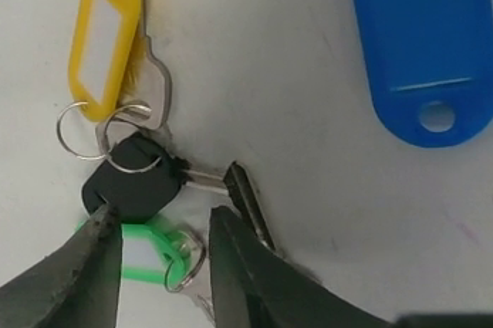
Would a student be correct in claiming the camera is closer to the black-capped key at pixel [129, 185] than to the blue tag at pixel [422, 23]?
no
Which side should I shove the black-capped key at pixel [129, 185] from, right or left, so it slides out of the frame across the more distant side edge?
left
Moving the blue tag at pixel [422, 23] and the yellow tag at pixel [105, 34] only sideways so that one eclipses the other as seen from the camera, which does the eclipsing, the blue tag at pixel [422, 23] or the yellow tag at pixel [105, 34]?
the blue tag
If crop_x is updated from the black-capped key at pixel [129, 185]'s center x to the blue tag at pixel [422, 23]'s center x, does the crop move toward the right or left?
right
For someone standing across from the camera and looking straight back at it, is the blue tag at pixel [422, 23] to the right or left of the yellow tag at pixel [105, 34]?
left
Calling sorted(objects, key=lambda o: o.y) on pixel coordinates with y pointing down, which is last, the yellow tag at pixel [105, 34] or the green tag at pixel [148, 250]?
the green tag
